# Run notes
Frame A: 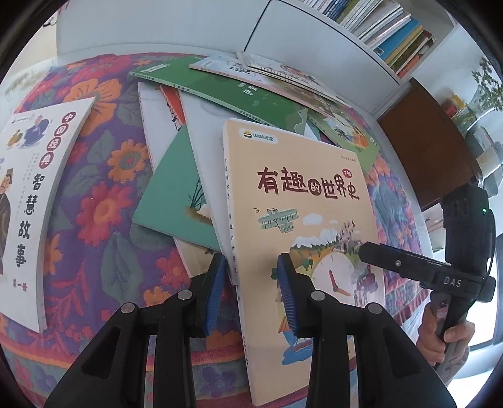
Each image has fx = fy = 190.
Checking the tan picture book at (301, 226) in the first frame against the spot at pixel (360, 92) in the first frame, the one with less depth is the tan picture book at (301, 226) in the first frame.
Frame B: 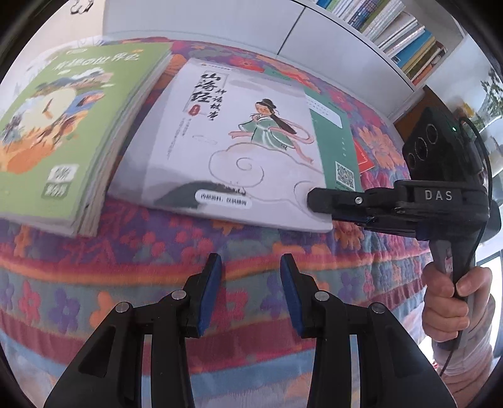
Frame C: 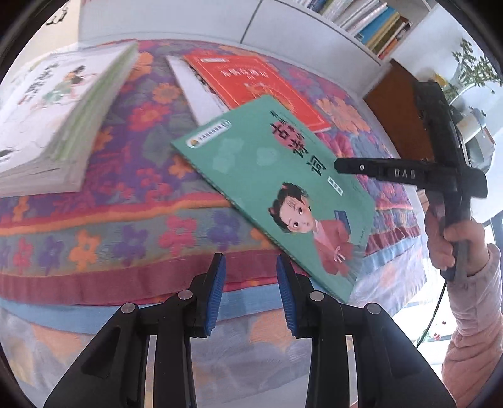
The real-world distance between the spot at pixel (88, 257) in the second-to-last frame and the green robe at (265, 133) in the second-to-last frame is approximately 0.17 meters.
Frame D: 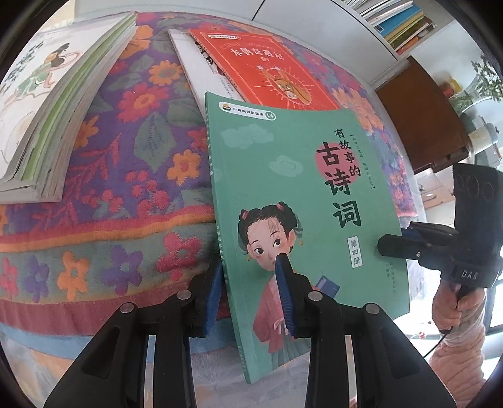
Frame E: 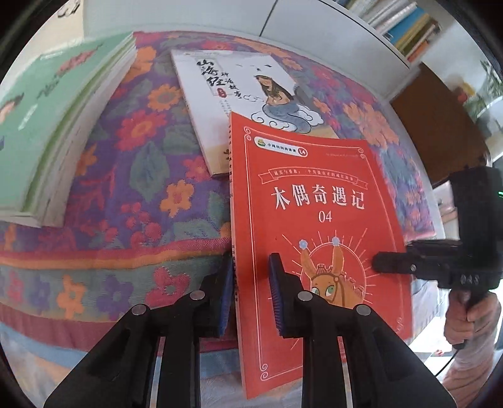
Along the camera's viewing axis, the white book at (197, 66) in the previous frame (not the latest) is 0.16 meters out.
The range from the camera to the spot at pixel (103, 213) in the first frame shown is 0.11 meters.
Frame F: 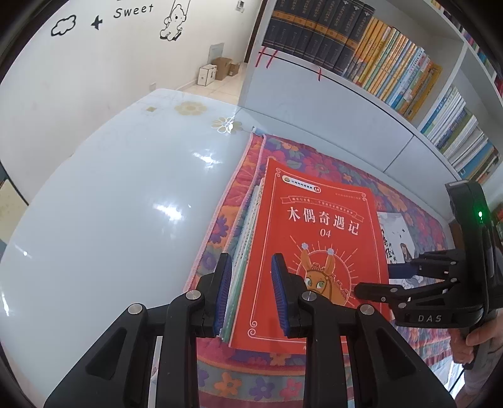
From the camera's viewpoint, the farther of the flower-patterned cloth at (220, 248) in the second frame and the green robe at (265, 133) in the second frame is the green robe.
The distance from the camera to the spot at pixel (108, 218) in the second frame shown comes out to 0.10 meters.
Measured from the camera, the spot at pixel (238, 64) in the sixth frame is 2.54 meters away.
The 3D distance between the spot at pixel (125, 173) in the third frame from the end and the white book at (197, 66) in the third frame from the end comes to 0.14 meters.
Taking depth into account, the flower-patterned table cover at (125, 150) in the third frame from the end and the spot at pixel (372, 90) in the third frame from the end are 0.76 meters apart.
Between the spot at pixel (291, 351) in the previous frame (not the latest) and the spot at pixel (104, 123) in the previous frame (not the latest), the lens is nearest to the spot at pixel (291, 351) in the previous frame (not the latest).
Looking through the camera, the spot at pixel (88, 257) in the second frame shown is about 0.09 meters away.
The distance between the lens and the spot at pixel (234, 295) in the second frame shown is 0.12 meters.
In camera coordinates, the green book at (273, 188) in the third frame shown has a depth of 0.18 meters.
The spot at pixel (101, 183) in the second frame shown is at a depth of 0.09 meters.
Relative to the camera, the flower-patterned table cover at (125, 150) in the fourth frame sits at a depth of 0.12 meters.
